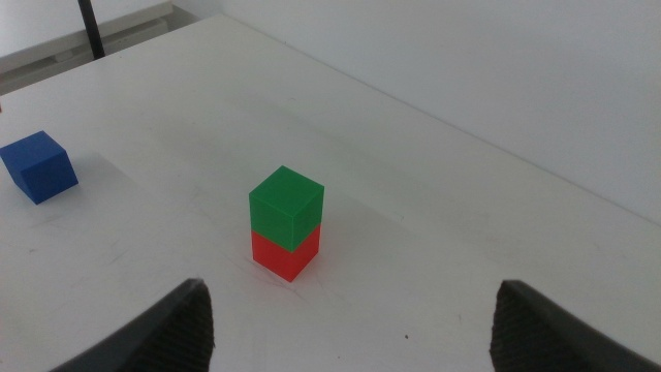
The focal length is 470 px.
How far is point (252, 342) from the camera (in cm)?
43.0
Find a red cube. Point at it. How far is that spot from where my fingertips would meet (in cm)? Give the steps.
Where the fingertips would meet: pixel (356, 309), depth: about 11.9 cm
Red cube: pixel (287, 254), depth: about 45.0 cm
Ahead = object depth - fingertip depth = 45.0 - 11.9 = 33.1 cm
Right of the fingertips: about -4.8 cm
Down from the fingertips: about 3.6 cm
Total distance = sqrt(ahead^2 + right^2 + down^2) = sqrt(33.1^2 + (-4.8)^2 + 3.6^2) = 33.6 cm
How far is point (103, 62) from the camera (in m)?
0.736
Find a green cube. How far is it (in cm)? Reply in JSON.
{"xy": [287, 208], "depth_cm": 41.5}
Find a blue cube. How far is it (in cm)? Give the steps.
Position in the image: (38, 166)
Edge pixels: (25, 138), (54, 194)
Span in the image = sqrt((54 - 25)^2 + (194 - 138)^2) = 63 px
Real span: about 6.9 cm
Distance = focal length * real span / span in the image = 470 * 6.9 / 63 = 51.5 cm
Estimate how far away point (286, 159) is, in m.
0.604
